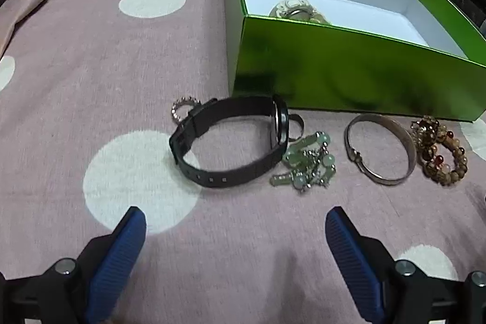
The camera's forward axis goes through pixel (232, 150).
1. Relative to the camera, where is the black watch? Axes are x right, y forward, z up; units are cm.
(-1.8, 17.3, 1.2)
